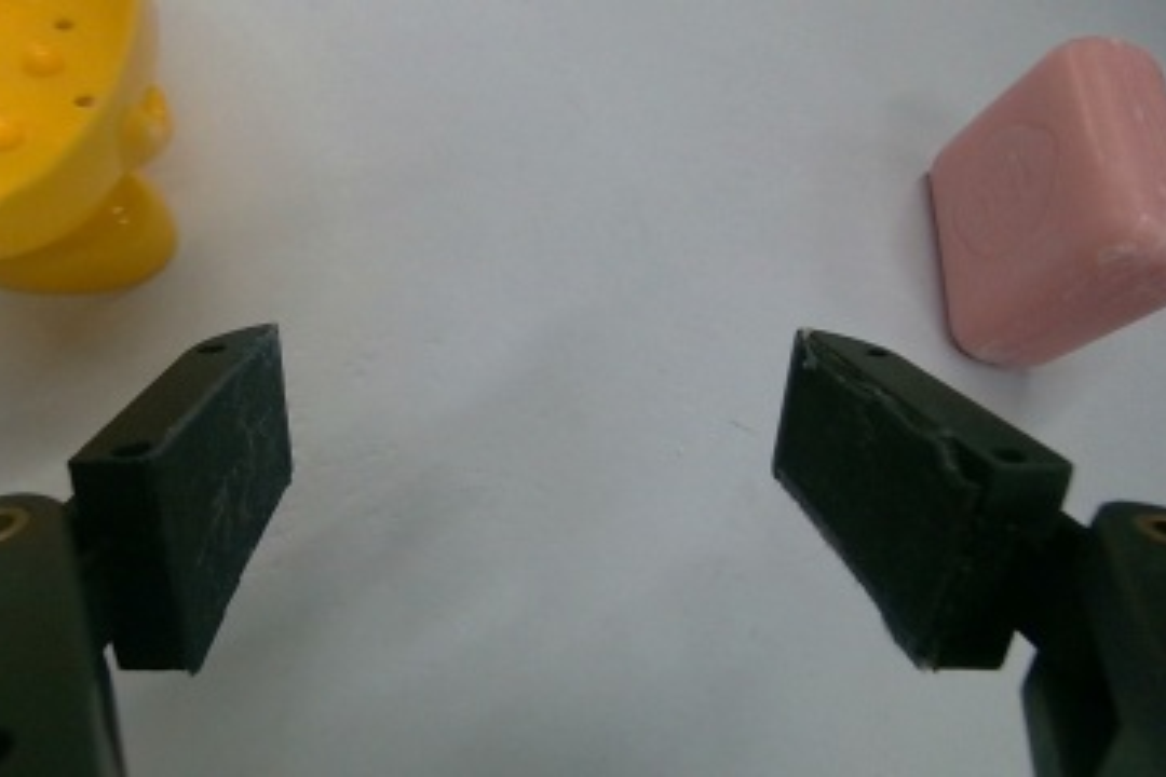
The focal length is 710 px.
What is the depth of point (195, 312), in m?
0.156
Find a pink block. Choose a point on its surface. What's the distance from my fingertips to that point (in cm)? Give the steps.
Where the fingertips would meet: at (520, 358), depth: about 10.8 cm
Pink block: at (1054, 173), depth: about 17.5 cm
Forward = object depth - fingertip depth = 17.5 - 10.8 = 6.7 cm
Right of the fingertips: about 13.7 cm
Down from the fingertips: about -5.0 cm
Total distance = sqrt(forward^2 + right^2 + down^2) = sqrt(6.7^2 + 13.7^2 + (-5.0)^2) = 16.0 cm
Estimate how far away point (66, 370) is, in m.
0.144
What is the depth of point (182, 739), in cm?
12.0
